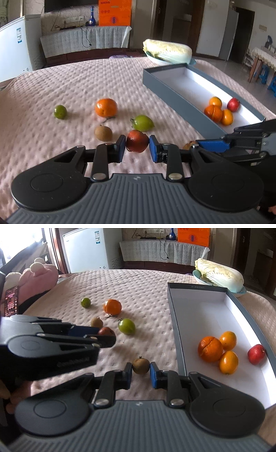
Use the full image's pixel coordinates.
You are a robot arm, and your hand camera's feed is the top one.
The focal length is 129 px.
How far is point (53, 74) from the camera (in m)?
0.366
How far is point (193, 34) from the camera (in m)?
2.233
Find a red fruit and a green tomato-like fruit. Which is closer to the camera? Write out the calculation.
Red fruit: pixel (137, 143), depth ≈ 15.3 cm
Green tomato-like fruit: pixel (142, 123), depth ≈ 20.4 cm
Comparison: 15.3 < 20.4
Answer: red fruit
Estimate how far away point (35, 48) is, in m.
1.188
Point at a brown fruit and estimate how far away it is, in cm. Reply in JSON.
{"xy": [103, 133], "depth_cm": 18.5}
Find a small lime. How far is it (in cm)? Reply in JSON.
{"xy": [60, 111], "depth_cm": 20.9}
